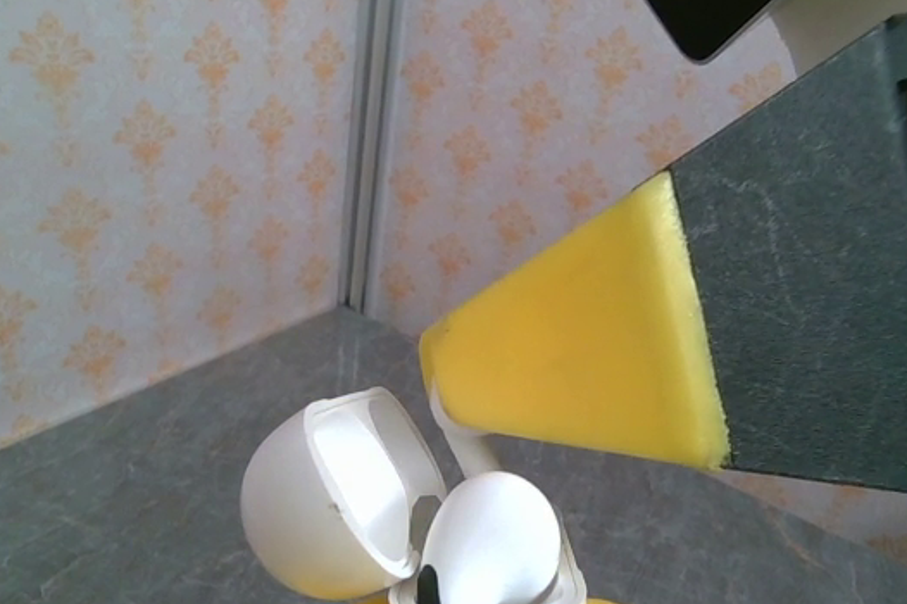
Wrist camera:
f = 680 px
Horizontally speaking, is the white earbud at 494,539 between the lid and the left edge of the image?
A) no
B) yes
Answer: A)
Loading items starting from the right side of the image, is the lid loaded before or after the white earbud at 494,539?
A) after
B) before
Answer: A)
